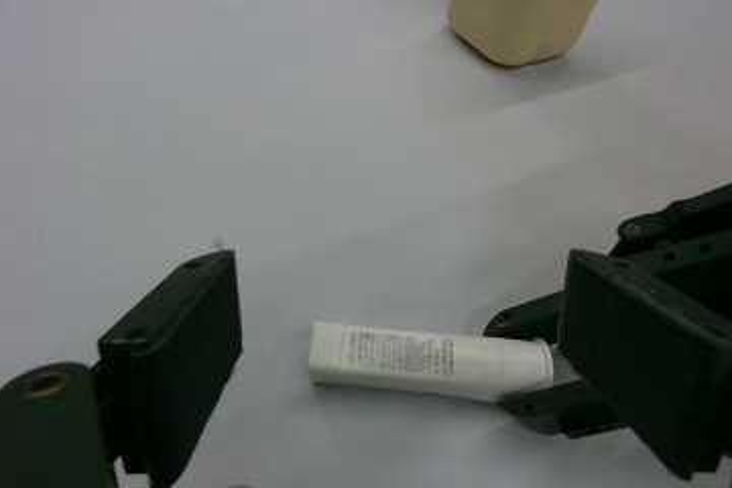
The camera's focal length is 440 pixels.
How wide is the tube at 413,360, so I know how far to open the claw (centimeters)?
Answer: 2 centimeters
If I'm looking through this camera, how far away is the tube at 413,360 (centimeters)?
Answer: 16 centimeters
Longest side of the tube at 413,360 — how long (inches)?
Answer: 3 inches
